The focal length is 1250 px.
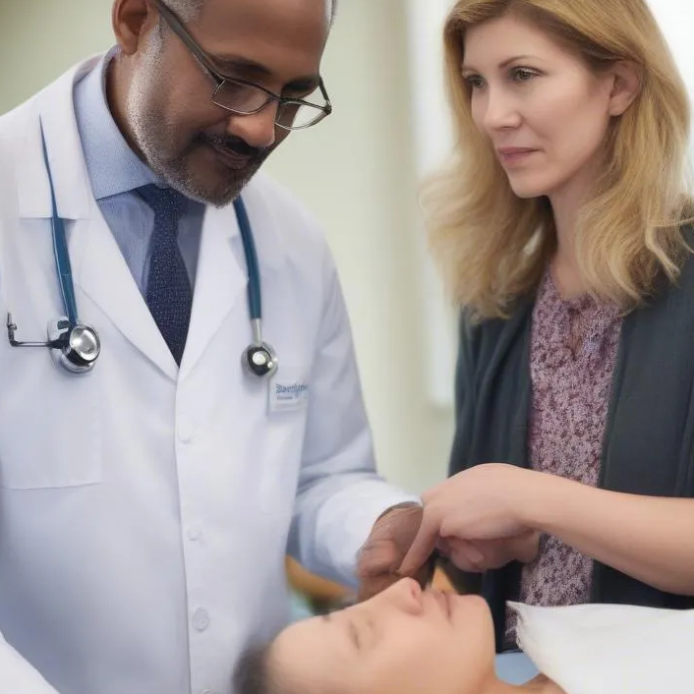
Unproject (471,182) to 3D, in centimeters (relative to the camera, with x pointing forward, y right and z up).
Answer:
(181, 18, 24)

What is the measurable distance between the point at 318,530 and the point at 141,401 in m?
0.32

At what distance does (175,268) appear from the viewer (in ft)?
5.16

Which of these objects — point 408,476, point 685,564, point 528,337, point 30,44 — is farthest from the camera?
point 30,44

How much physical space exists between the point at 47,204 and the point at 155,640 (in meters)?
0.53

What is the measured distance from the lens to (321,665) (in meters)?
1.23

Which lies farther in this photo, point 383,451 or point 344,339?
point 383,451

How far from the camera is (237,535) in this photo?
150 cm

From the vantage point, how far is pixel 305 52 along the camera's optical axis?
1.41 meters

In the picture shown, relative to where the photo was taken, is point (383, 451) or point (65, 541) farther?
point (383, 451)

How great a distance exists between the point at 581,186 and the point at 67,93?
2.22ft

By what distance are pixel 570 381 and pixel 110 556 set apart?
0.62 metres

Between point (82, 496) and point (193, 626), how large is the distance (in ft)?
0.66

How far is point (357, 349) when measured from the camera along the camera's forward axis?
472 cm

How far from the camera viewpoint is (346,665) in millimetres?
1239

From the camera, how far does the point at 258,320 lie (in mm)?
1568

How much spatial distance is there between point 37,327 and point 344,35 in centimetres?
329

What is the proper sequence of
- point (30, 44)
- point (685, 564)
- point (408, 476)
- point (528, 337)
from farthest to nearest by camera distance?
point (30, 44), point (408, 476), point (528, 337), point (685, 564)

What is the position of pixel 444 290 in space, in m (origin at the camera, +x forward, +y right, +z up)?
(1.84, 0.14, 0.08)

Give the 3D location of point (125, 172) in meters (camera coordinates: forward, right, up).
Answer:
(1.54, -0.28, 0.22)

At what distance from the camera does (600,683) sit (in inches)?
49.6

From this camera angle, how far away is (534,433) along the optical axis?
5.36 feet
